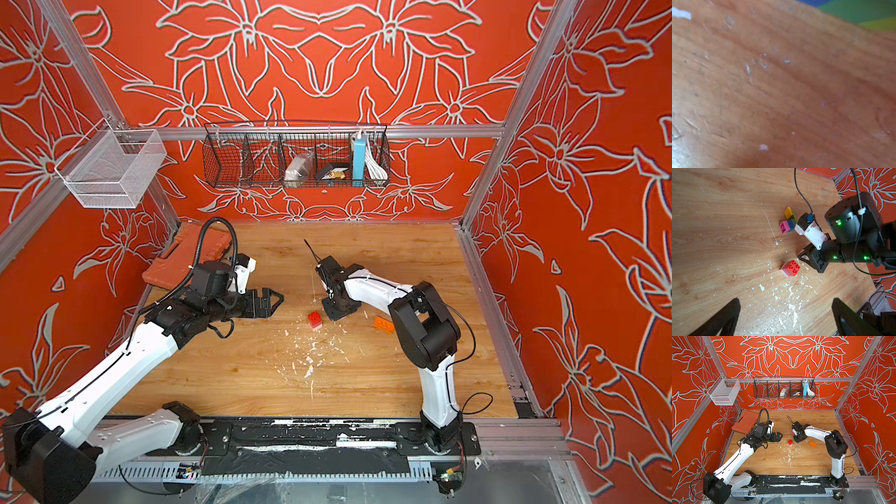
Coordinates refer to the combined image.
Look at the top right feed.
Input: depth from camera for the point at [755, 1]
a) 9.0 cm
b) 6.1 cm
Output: a) 9.0 cm
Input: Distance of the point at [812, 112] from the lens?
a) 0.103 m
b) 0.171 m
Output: a) 0.103 m
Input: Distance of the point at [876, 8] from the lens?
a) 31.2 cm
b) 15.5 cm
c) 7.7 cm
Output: c) 7.7 cm
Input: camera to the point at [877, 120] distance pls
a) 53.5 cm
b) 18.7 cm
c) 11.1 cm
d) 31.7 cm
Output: c) 11.1 cm
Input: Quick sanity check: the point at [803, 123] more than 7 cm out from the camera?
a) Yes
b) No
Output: a) Yes
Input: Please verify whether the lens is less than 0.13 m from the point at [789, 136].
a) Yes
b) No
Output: a) Yes
